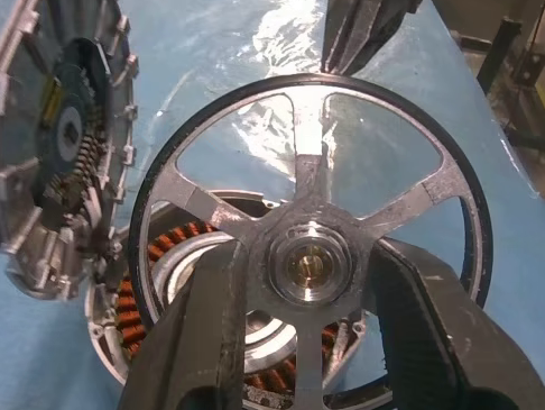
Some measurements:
Where along the depth axis is the spoked rotor at column 311, row 265, counting from the camera? A rough figure will do. Answer: Close to 0.09 m.
Identify the one closer to the camera: the spot at column 368, row 193 or the spot at column 408, row 256. Answer: The nearer one is the spot at column 408, row 256.
depth check: the spot at column 435, row 270 vs the spot at column 150, row 320, which is farther Answer: That's the spot at column 150, row 320.
